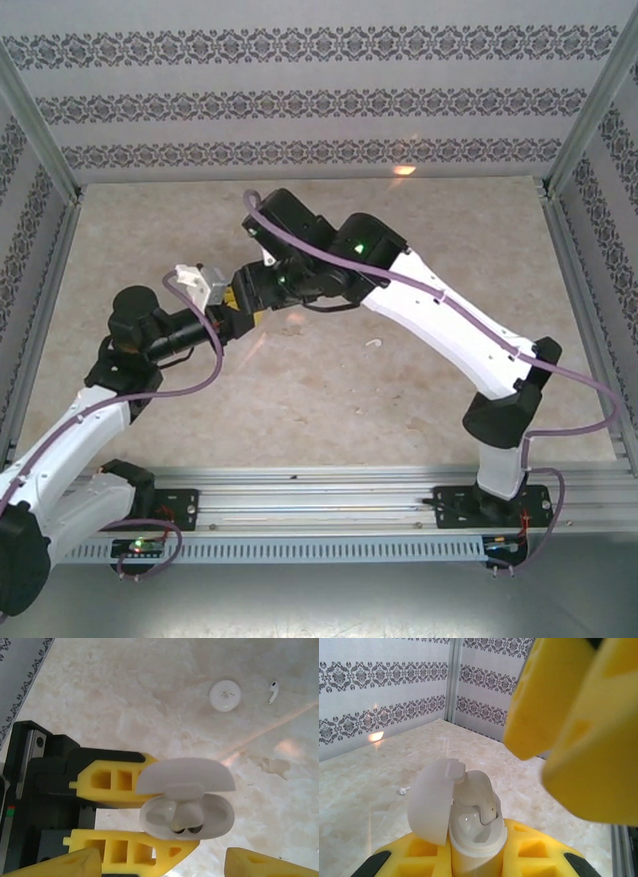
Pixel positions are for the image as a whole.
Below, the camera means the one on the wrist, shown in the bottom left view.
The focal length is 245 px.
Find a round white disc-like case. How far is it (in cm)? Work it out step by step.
Position in the image: (225, 697)
Edges: (213, 707), (236, 684)
Size in pixels = √((236 - 213)² + (707 - 684)²) = 33 px
Real size ≈ 4.9 cm
Depth = focal length × real size / size in pixels = 245 × 4.9 / 33 = 36.4 cm
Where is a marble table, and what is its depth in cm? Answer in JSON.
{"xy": [149, 690], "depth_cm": 44.1}
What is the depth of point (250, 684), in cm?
38.6
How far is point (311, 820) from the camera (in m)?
0.338
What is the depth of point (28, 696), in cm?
53.2
